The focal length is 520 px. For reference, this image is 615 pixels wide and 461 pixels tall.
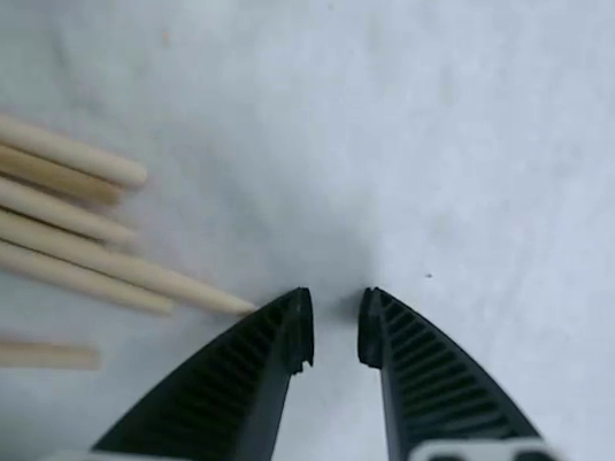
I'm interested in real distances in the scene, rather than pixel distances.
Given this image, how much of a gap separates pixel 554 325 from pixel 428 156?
70mm

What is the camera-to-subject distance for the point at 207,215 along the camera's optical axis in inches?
5.43

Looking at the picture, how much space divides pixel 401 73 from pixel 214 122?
5.0cm

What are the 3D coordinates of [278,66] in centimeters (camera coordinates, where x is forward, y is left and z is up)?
(13.1, 0.7, 4.1)

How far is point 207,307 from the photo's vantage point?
0.140m

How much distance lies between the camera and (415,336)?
0.358ft

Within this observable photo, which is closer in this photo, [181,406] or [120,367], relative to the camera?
[181,406]

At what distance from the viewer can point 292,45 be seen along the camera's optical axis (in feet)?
0.427

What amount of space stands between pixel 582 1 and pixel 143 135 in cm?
11.9

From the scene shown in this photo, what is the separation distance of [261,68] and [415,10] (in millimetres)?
42

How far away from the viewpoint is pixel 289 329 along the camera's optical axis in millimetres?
117

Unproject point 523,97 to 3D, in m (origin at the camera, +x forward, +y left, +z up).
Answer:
(0.140, -0.060, 0.037)

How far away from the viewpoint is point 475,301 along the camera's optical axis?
0.503ft

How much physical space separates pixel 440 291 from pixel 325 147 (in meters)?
0.055

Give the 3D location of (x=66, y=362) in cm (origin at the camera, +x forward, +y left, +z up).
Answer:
(14.2, 6.4, -3.5)

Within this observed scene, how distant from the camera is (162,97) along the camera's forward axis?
129 millimetres

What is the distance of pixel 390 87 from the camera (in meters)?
0.136

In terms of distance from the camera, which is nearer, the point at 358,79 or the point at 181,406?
the point at 181,406

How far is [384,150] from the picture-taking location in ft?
0.458

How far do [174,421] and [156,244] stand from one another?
0.059 metres
